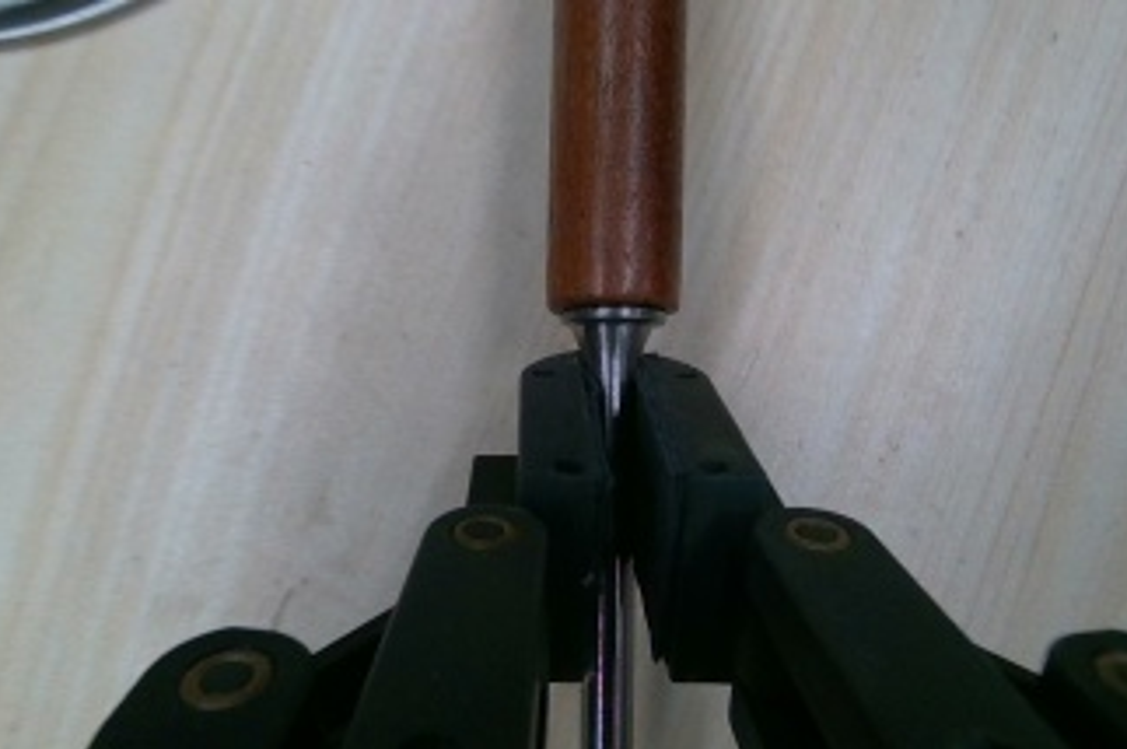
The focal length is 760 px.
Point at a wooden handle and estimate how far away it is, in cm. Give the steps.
Location: (621, 36)
Edge pixels: (553, 154), (679, 157)
Size in the image = √((679 − 553)² + (157 − 154)²) = 126 px
Physical size ≈ 1.6 cm
Distance = focal length × physical size ÷ size in the image = 760 × 1.6 ÷ 126 = 9.7 cm
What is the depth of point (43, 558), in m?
0.125
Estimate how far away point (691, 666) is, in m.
0.085
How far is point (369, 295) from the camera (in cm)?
12.5
